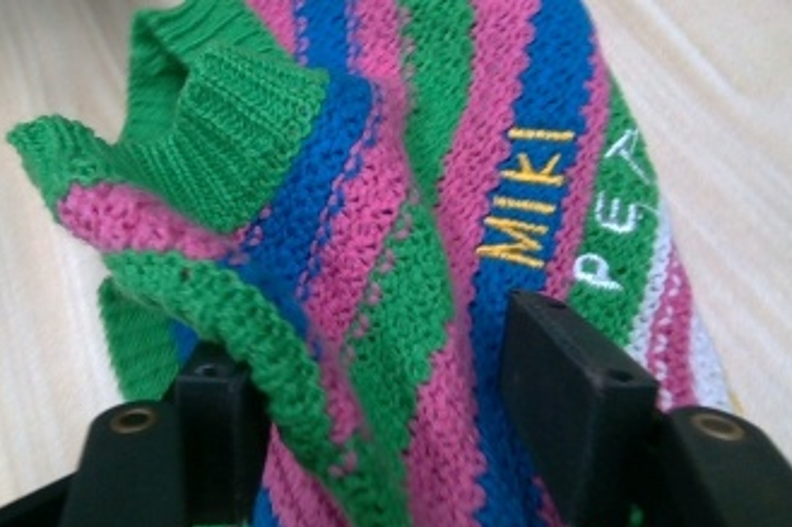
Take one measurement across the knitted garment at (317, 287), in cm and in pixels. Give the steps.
Physical size ≈ 12.3 cm
Edges: (102, 287), (687, 287)
Size in the image = 687 - 102 = 585 px
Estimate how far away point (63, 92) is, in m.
0.172
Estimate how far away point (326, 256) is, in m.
0.098
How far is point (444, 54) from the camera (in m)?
0.118
